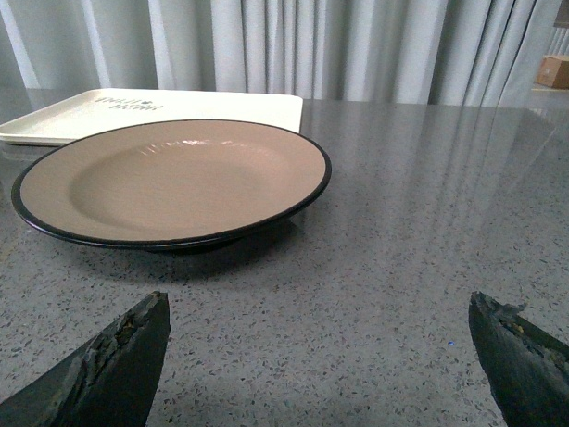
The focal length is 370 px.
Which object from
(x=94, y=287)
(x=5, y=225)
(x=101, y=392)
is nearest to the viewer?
(x=101, y=392)

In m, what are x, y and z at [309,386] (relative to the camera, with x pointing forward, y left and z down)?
(0.171, -0.012, 0.081)

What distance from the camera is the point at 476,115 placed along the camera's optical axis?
2.035ft

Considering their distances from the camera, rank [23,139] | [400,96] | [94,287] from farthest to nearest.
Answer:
[400,96], [23,139], [94,287]

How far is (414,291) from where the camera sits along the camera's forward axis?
0.23 meters

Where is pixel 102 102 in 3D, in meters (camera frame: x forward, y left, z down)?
(0.640, 0.318, -0.194)

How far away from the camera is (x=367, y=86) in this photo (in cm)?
68.6

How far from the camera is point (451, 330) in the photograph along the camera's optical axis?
204 mm

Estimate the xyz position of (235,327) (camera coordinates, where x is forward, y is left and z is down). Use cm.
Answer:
(20.2, 2.7, 6.3)

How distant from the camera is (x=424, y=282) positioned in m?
0.24

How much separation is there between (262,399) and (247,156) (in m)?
0.23

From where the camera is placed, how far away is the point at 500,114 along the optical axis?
0.62 m

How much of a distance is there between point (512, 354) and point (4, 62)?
3.122 ft

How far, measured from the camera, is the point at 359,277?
243 millimetres

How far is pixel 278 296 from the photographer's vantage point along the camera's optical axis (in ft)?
0.74

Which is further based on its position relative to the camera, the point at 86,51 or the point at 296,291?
the point at 86,51

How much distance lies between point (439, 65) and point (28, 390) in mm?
756

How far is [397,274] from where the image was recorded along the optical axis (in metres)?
0.25

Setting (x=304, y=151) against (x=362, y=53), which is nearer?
(x=304, y=151)

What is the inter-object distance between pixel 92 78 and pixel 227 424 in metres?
0.77

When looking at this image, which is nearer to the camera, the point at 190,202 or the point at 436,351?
the point at 436,351

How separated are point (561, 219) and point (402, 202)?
13.3cm

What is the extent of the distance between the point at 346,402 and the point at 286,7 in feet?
2.04
